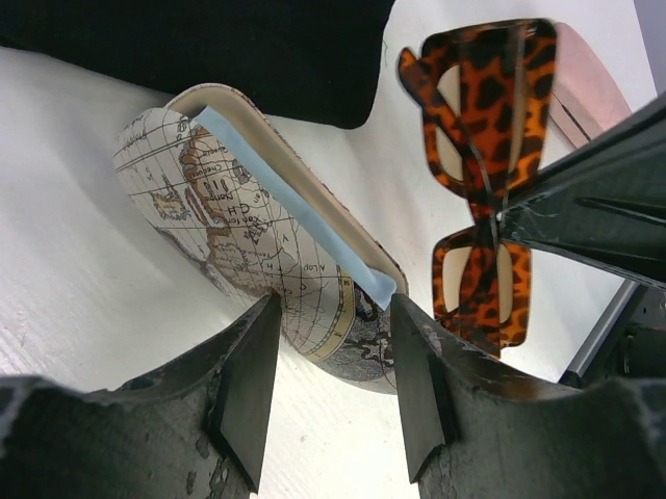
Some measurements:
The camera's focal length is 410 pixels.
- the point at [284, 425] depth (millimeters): 213
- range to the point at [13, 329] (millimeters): 152
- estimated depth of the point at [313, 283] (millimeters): 137
